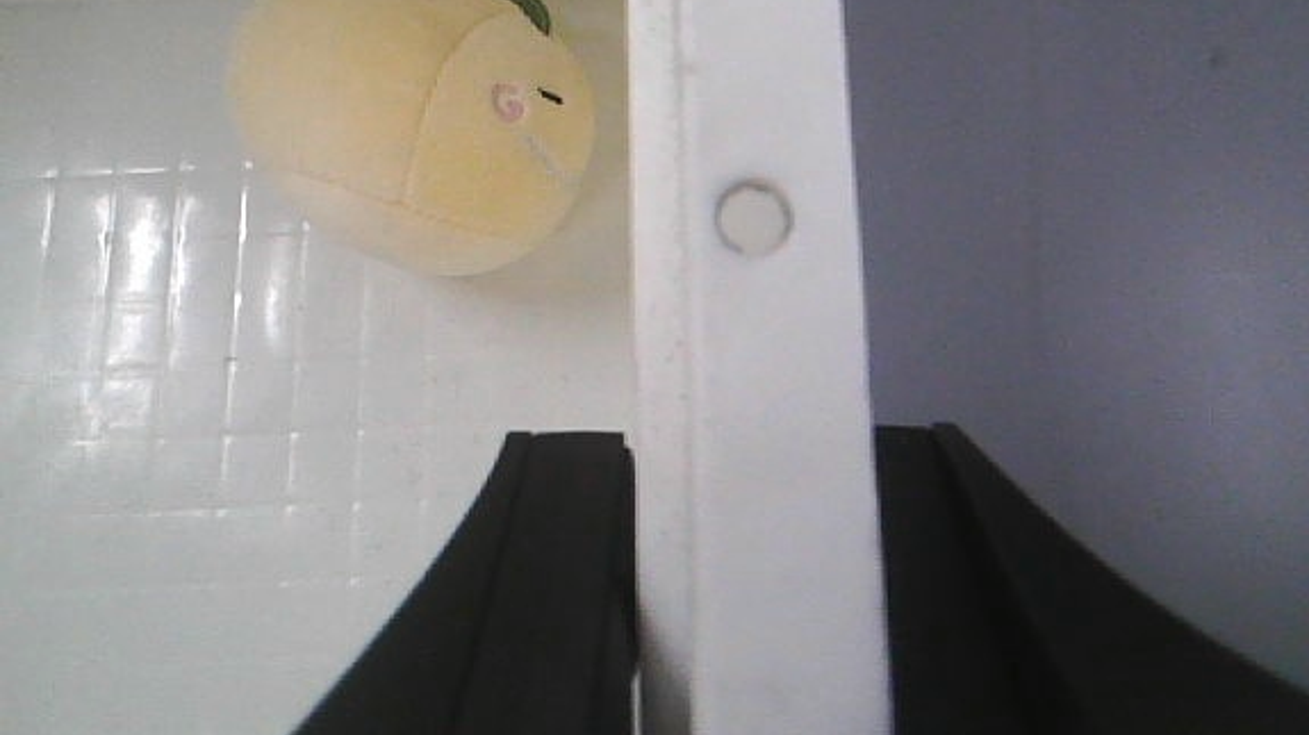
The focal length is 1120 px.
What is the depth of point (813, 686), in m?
0.082
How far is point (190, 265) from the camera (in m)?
0.312
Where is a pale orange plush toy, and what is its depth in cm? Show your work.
Location: (413, 105)
Endpoints: (249, 147), (590, 91)
Span in the image = √((590 − 249)² + (147 − 91)²) = 346 px
Actual span ≈ 8.8 cm
Depth = focal length × actual span ÷ span in the image = 1120 × 8.8 ÷ 346 = 28.5 cm
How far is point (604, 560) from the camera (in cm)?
9.1
